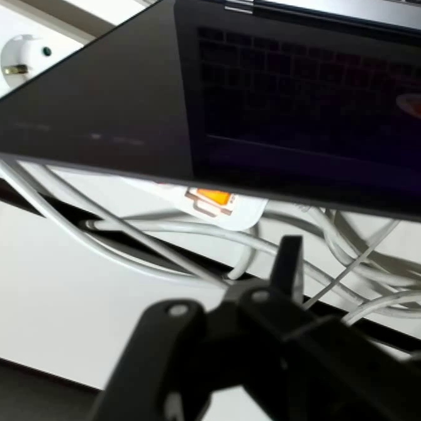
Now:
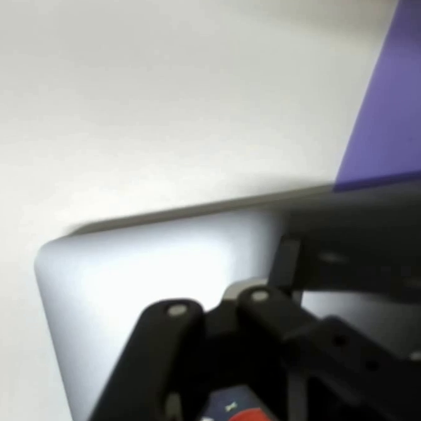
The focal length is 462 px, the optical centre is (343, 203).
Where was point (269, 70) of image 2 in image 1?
out of view
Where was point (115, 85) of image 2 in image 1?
out of view
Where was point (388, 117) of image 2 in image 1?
out of view
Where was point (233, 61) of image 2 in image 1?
out of view
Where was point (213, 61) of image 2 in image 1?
out of view
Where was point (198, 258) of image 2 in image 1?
out of view
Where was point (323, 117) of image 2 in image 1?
out of view
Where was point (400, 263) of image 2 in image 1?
out of view
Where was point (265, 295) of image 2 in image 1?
on the gripper
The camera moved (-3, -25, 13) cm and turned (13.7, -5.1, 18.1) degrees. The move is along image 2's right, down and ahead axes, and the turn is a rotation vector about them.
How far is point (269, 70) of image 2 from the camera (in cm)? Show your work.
In image 1: out of view, so can't triangulate
Depth by eye ≈ 16.6 cm
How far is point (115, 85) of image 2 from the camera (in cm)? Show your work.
In image 1: out of view, so can't triangulate
Depth by eye ≈ 16.6 cm
